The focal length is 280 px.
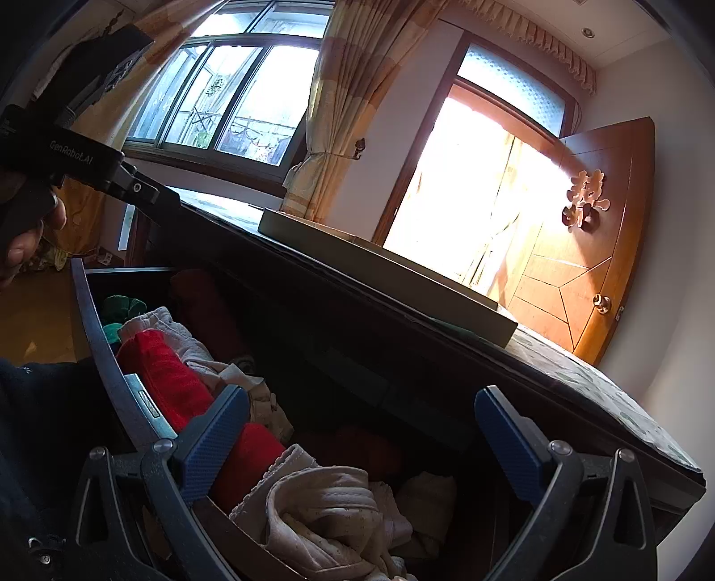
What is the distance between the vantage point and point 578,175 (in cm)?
93.5

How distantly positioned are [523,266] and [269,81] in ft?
6.13

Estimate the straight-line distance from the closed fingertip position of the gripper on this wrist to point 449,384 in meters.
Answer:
0.10

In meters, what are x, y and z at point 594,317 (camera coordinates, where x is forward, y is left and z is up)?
(0.739, -0.859, -0.034)

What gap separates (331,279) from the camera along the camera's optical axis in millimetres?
229

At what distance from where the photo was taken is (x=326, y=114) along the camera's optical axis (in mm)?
1098

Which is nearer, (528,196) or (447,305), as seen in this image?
(447,305)

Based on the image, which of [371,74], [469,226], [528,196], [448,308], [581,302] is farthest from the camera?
[469,226]

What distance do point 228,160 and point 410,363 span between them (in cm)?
163.9

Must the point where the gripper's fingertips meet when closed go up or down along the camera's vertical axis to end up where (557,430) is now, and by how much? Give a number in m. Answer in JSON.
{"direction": "down", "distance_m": 0.065}

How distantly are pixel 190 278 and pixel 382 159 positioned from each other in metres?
1.26

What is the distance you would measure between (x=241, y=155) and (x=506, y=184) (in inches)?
111.21

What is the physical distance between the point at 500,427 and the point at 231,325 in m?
0.27

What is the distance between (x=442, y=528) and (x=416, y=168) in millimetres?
1457

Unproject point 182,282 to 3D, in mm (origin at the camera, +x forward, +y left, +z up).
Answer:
(263, 202, 29)

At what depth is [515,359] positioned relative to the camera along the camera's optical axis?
18.9cm

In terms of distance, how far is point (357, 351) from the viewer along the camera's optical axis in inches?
8.82

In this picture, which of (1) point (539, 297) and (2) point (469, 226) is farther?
(2) point (469, 226)

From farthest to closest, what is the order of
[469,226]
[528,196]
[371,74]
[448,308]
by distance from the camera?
[469,226] > [528,196] > [371,74] > [448,308]

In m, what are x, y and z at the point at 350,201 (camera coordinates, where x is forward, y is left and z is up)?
(1.322, 0.054, 0.541)

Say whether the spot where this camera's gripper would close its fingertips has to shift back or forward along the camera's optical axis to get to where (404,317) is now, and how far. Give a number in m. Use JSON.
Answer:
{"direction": "forward", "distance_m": 0.082}

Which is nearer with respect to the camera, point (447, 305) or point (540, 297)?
point (447, 305)

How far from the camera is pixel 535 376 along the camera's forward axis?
18.0 cm

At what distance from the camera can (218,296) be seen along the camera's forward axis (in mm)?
284

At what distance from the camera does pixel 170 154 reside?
125.3cm

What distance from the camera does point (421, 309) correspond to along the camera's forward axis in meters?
0.23

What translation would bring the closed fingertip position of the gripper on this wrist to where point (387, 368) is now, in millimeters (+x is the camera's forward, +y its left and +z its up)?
(88, -20, -12)
